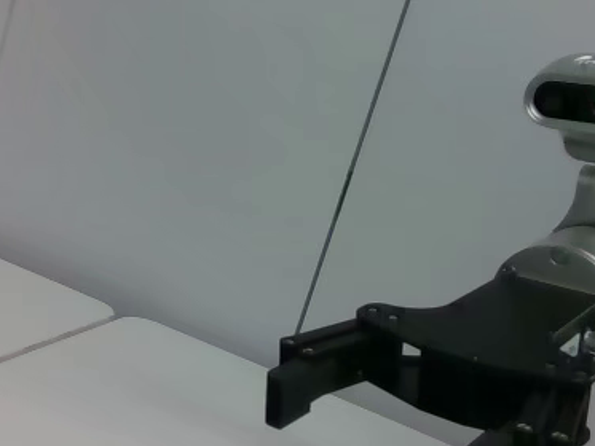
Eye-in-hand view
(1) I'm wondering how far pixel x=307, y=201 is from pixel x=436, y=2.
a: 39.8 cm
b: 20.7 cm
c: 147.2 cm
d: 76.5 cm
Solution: b
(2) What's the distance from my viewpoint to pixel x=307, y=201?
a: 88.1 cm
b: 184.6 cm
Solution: a
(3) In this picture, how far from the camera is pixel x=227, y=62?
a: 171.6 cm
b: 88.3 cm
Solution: b
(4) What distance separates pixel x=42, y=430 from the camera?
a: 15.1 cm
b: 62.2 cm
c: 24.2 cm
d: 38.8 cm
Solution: b
